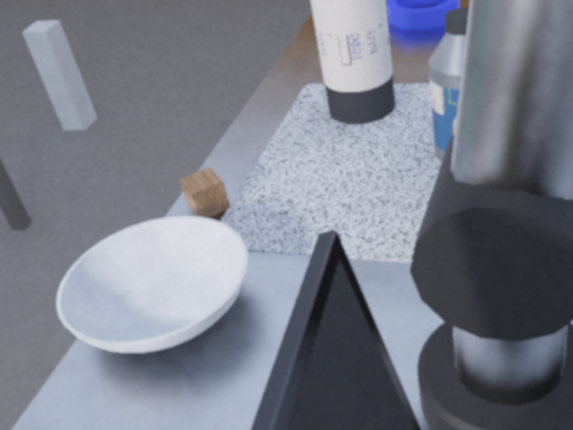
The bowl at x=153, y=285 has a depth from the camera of 64.8 centimeters.
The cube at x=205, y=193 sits 70.5 centimeters from the camera.
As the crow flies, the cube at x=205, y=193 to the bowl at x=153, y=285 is 10.6 centimeters.
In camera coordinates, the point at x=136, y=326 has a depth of 60.9 centimeters.
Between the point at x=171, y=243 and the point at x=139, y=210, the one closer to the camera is the point at x=171, y=243.
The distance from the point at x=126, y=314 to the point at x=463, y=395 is 29.9 centimeters.
